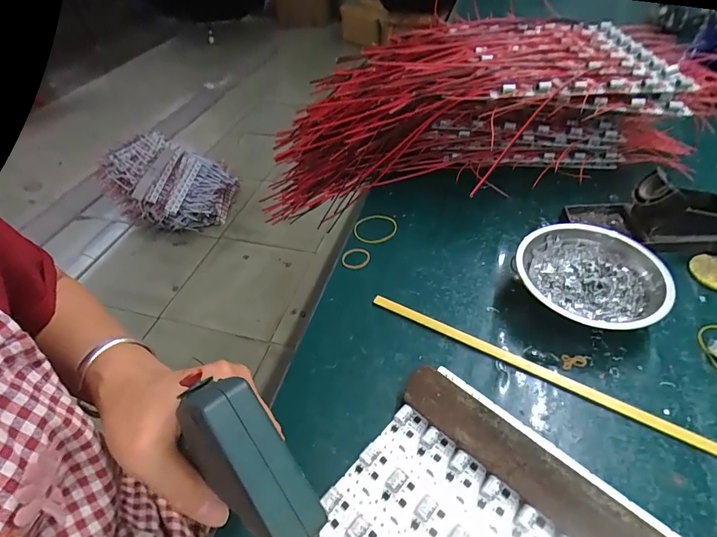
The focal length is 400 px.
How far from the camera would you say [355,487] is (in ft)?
0.939

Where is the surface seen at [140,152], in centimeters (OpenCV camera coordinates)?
(-90.4, -48.4, 167.7)

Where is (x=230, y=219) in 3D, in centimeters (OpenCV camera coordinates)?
(-54.5, -20.9, 172.6)

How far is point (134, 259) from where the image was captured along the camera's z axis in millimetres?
1577

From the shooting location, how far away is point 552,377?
33.4 cm

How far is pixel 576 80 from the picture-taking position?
17.06 inches

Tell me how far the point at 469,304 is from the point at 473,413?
0.126 metres

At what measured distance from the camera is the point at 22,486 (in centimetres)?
18.6

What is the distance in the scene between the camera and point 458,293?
406 millimetres

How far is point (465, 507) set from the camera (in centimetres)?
27.5

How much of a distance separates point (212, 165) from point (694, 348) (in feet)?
5.682

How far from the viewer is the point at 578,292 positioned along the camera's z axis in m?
0.391

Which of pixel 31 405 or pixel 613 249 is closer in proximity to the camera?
pixel 31 405

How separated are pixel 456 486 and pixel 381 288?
0.190 meters

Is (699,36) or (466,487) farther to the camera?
(699,36)

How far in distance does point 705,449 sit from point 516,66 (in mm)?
400

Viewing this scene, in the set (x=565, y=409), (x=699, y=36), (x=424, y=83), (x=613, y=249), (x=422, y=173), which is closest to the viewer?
(x=565, y=409)

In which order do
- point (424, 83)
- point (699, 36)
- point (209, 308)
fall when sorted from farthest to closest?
1. point (209, 308)
2. point (699, 36)
3. point (424, 83)

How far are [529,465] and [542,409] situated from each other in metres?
0.063

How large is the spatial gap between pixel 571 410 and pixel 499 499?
9.5cm

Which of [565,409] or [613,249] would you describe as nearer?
[565,409]

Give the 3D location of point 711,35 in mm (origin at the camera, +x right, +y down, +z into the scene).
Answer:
(597, -395, 681)

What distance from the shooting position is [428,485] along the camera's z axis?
285mm
